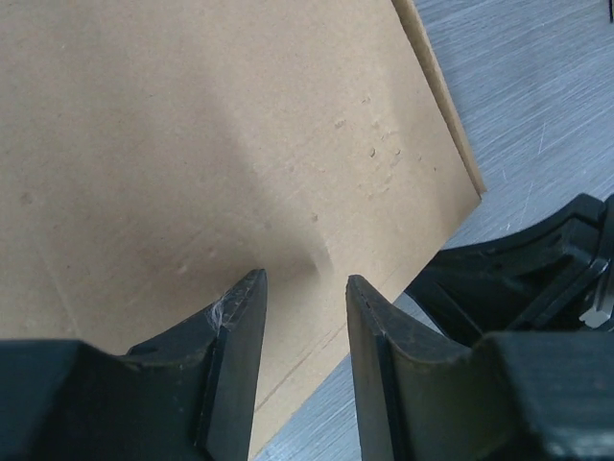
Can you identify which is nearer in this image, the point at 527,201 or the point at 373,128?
the point at 373,128

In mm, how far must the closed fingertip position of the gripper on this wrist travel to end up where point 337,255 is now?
18

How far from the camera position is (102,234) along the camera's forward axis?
0.112 meters

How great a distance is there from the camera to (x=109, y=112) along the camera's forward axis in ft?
0.358

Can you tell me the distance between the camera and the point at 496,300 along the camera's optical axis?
0.631ft

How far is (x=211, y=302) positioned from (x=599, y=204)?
179 mm

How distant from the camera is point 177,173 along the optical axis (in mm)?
122

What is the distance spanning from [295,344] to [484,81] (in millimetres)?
235

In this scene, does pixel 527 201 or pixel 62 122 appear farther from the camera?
pixel 527 201

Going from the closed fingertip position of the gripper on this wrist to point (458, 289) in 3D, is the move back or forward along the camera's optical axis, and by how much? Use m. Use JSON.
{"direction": "forward", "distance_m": 0.060}

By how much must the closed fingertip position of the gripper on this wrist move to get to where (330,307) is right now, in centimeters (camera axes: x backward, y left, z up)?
(-1.0, -1.2, -1.5)

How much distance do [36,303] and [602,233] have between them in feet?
0.699

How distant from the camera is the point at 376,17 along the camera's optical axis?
0.527 feet

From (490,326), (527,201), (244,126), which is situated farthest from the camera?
(527,201)

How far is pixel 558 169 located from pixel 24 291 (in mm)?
392

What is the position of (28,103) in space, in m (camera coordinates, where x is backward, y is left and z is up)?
(-0.099, 0.075, 0.034)

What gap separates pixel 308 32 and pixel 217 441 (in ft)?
0.447

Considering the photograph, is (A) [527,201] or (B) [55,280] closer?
(B) [55,280]

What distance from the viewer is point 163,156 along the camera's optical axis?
11.9 centimetres

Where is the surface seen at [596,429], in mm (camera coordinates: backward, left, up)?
(-30, -23, -16)

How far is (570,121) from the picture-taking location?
331mm

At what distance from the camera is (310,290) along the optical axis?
0.154 meters

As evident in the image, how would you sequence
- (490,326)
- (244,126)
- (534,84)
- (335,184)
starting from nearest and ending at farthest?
(244,126), (335,184), (490,326), (534,84)

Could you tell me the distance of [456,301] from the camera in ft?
0.706

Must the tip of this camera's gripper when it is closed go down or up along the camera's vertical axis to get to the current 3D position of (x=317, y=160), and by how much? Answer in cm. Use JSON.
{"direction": "up", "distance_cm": 4.5}

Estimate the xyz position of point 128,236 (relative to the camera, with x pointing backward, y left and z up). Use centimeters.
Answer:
(-11.6, 5.6, -0.1)

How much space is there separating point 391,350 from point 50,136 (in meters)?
0.105
